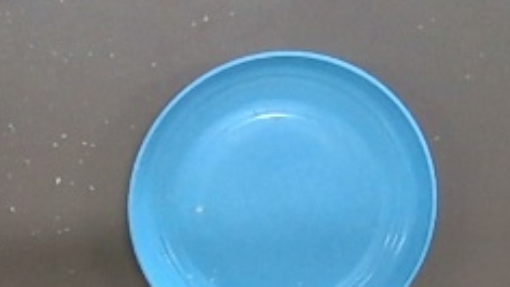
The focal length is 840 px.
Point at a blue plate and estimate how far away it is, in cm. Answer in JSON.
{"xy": [286, 178], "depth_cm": 54.9}
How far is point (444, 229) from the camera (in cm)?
56.6
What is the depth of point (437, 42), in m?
0.538
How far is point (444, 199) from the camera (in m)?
0.561
